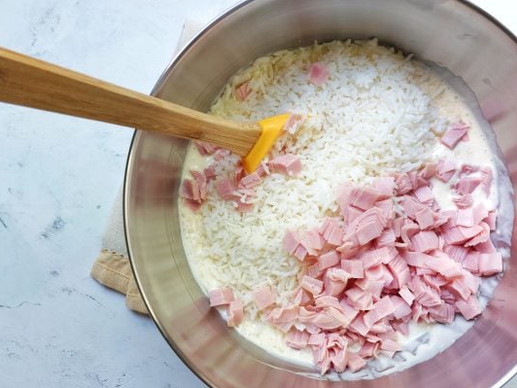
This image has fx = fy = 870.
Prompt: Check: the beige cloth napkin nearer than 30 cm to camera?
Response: nope

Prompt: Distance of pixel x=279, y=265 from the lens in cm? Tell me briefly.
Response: The photo places pixel x=279, y=265 at a depth of 57.6 cm.

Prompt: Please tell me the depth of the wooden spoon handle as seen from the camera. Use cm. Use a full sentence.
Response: In camera coordinates, the wooden spoon handle has a depth of 46.1 cm.

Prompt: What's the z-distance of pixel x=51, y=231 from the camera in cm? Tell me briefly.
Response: The range from the camera to pixel x=51, y=231 is 62.5 cm.

